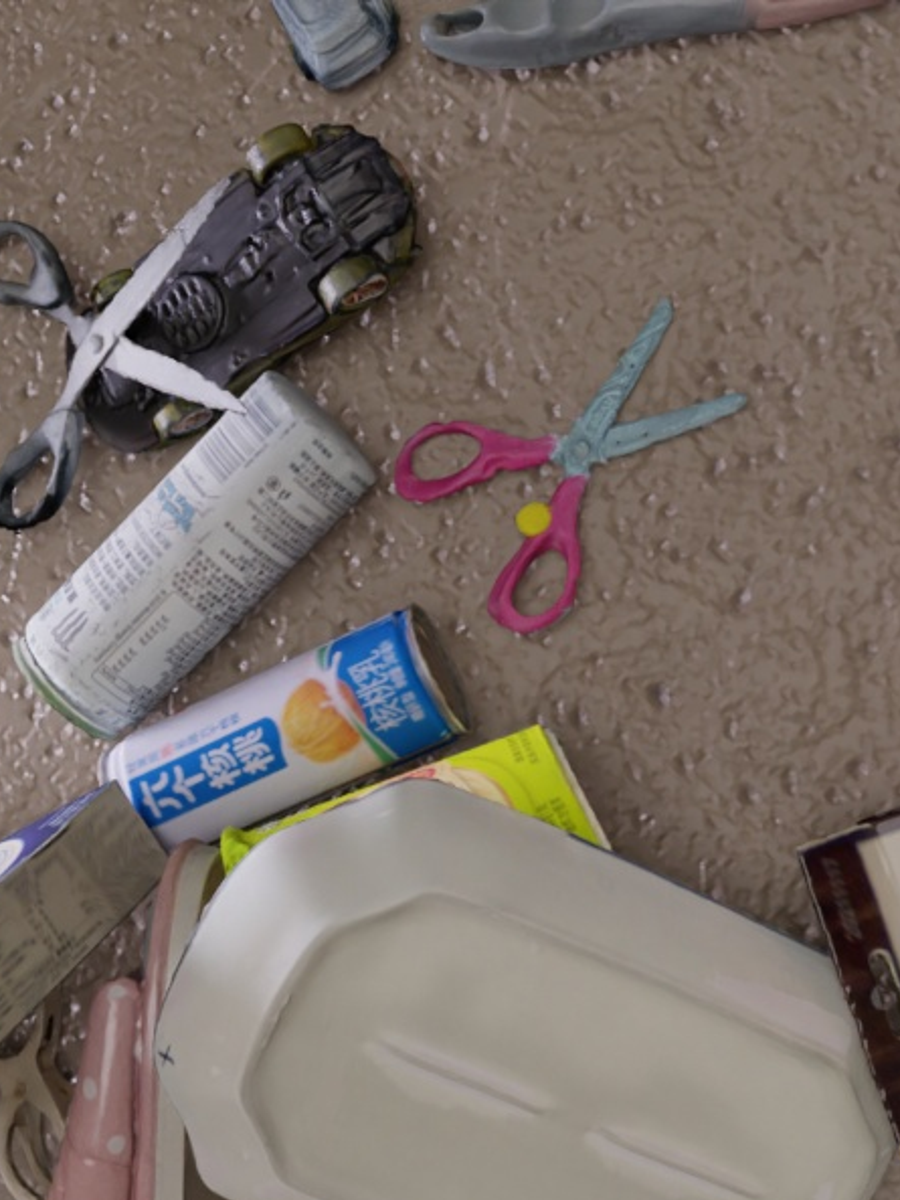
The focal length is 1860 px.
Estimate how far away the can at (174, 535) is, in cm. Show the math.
Edges: (332, 418), (51, 705)
Physical size parallel to the image plane: about 15.2 cm
Apparent size = sqrt((332 - 51)^2 + (705 - 418)^2) = 402 px
Depth = focal length * physical size / apparent size = 1860 * 15.2 / 402 = 70.3 cm
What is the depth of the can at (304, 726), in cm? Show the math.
Edges: (134, 808), (449, 664)
Physical size parallel to the image plane: about 12.9 cm
Apparent size = sqrt((449 - 134)^2 + (808 - 664)^2) = 346 px
Depth = focal length * physical size / apparent size = 1860 * 12.9 / 346 = 69.3 cm
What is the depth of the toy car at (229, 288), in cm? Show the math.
Edges: (100, 438), (388, 150)
Physical size parallel to the image plane: about 15.4 cm
Apparent size = sqrt((388 - 100)^2 + (438 - 150)^2) = 407 px
Depth = focal length * physical size / apparent size = 1860 * 15.4 / 407 = 70.4 cm
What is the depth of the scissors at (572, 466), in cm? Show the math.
Edges: (411, 502), (672, 302)
Physical size parallel to the image plane: about 12.1 cm
Apparent size = sqrt((672 - 411)^2 + (502 - 302)^2) = 329 px
Depth = focal length * physical size / apparent size = 1860 * 12.1 / 329 = 68.4 cm
